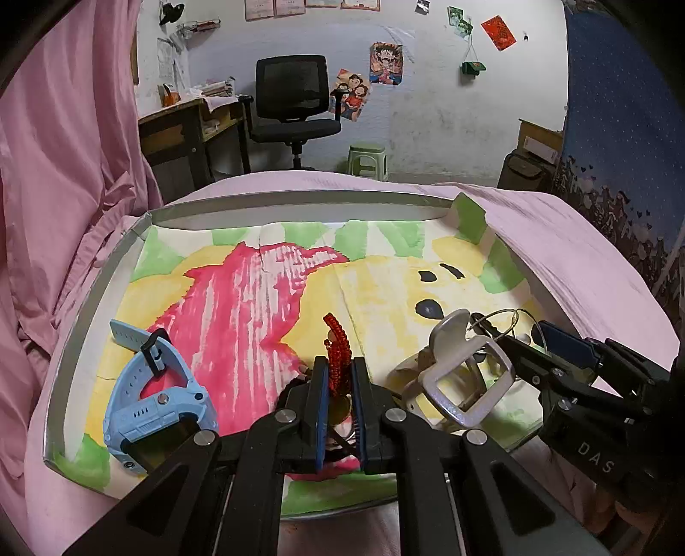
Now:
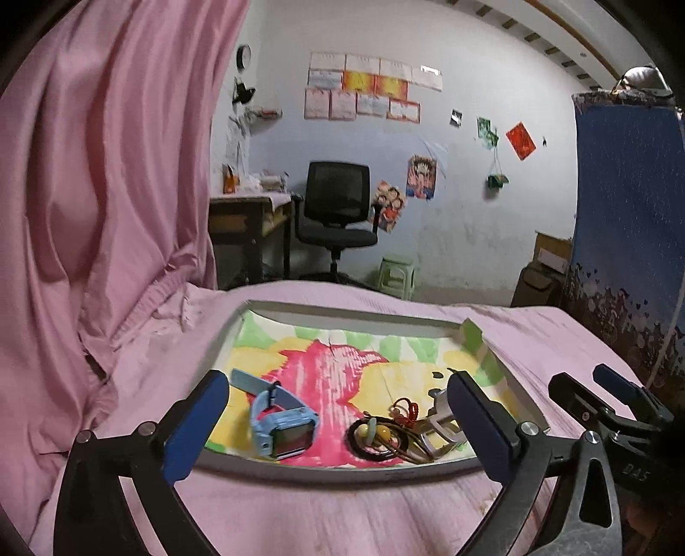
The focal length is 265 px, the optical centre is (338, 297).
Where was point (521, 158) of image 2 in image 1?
[500, 49]
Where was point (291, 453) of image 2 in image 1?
hidden
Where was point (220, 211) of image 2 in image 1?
[153, 129]
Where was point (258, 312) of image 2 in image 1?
[164, 223]
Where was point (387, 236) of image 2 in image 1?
[352, 125]
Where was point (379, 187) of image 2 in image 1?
[338, 75]
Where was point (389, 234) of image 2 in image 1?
[355, 122]
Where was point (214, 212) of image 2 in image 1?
[146, 132]
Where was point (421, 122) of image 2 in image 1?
[382, 10]
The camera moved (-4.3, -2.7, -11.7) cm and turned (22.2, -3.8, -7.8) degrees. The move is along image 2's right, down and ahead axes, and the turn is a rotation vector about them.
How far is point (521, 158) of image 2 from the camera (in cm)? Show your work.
Same point in image 1: (500, 49)
Lens distortion: too large to triangulate
Depth by eye ≈ 186.0 cm
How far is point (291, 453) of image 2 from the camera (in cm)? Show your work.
Same point in image 1: hidden, so can't triangulate
Depth by eye ≈ 17.8 cm
